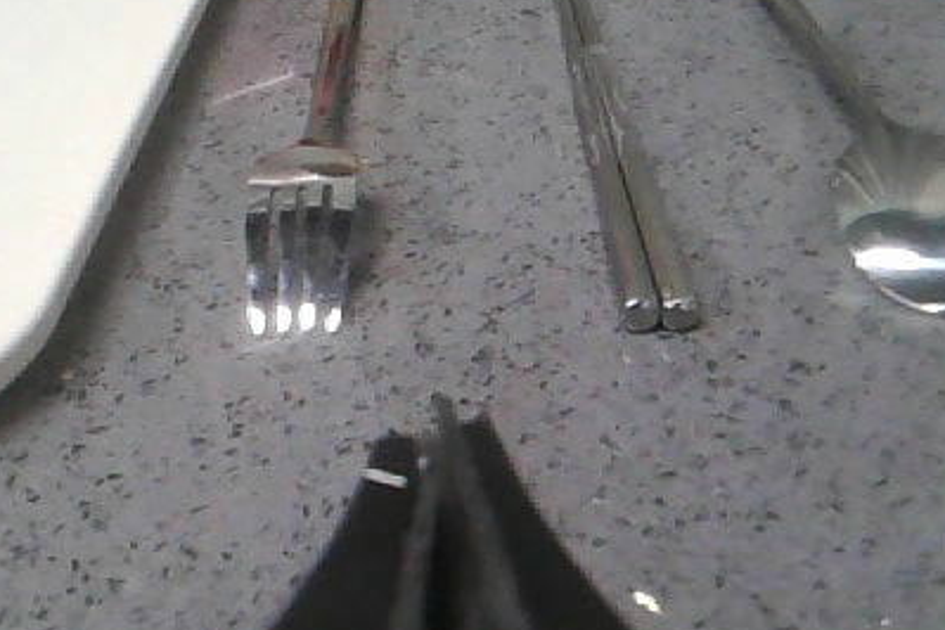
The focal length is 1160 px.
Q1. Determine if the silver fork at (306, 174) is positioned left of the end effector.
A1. Yep.

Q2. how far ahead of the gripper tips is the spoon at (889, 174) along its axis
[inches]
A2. 5.2 in.

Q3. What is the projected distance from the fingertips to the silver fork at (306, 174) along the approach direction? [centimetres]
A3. 11.9 cm.

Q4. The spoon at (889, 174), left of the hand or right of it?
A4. Right.

